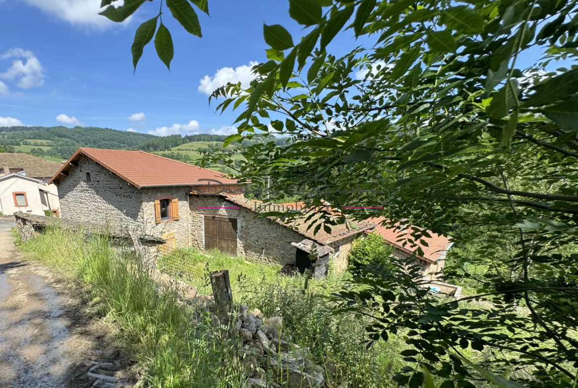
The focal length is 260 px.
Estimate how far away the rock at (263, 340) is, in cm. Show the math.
Opposite edges: (257, 331), (269, 348)
True size ~ 24.9 cm
Size in the image = sqrt((269 - 257)**2 + (348 - 331)**2) = 21 px
Distance from the camera = focal length * true size / size in the image = 260 * 24.9 / 21 = 308.3 cm
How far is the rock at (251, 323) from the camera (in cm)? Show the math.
Opposite edges: (241, 316), (259, 327)
True size ~ 27.9 cm
Size in the image = sqrt((259 - 241)**2 + (327 - 316)**2) = 21 px
Distance from the camera = focal length * true size / size in the image = 260 * 27.9 / 21 = 345.4 cm
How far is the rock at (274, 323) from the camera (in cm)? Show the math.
Opposite edges: (264, 322), (282, 322)
True size ~ 25.2 cm
Size in the image = 282 - 264 = 18 px
Distance from the camera = focal length * true size / size in the image = 260 * 25.2 / 18 = 364.0 cm
